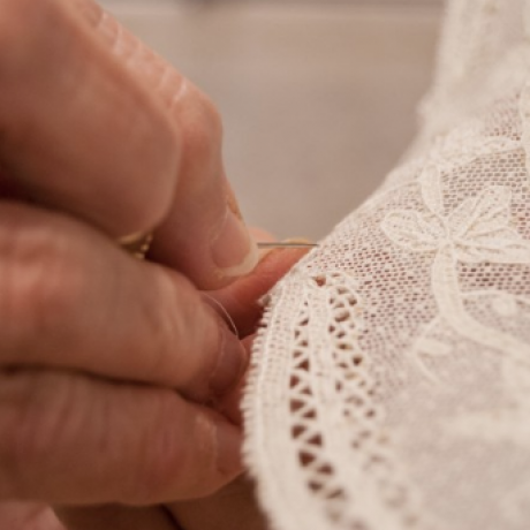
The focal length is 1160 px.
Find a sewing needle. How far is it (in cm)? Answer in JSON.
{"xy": [286, 245], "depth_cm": 20.5}
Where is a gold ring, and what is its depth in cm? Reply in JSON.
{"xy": [137, 243], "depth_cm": 15.5}
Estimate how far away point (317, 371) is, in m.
0.159
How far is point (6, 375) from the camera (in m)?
0.146
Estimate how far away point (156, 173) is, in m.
0.144
